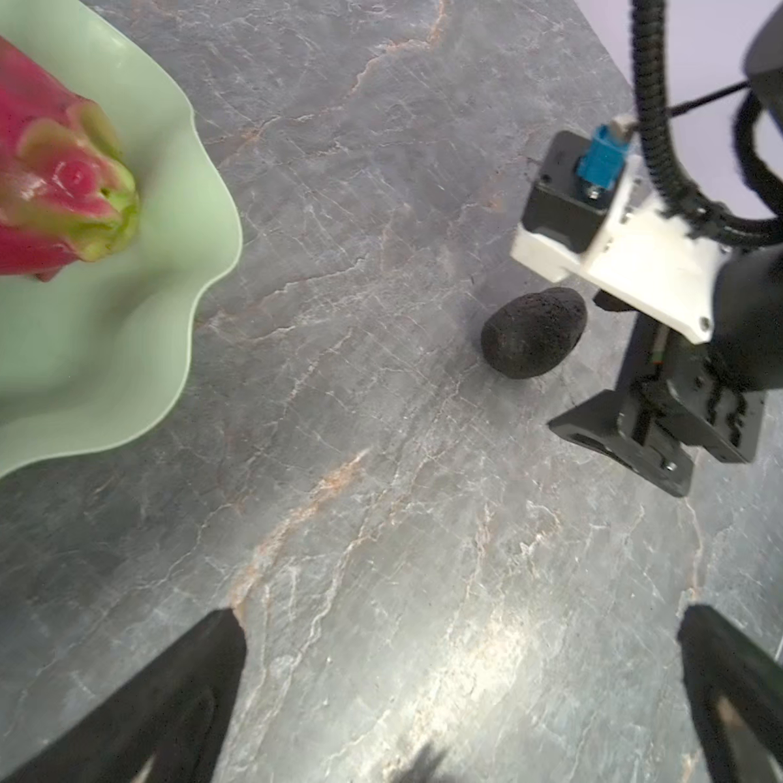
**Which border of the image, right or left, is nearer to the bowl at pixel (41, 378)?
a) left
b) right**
a)

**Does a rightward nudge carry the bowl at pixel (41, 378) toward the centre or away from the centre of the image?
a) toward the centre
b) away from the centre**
a)

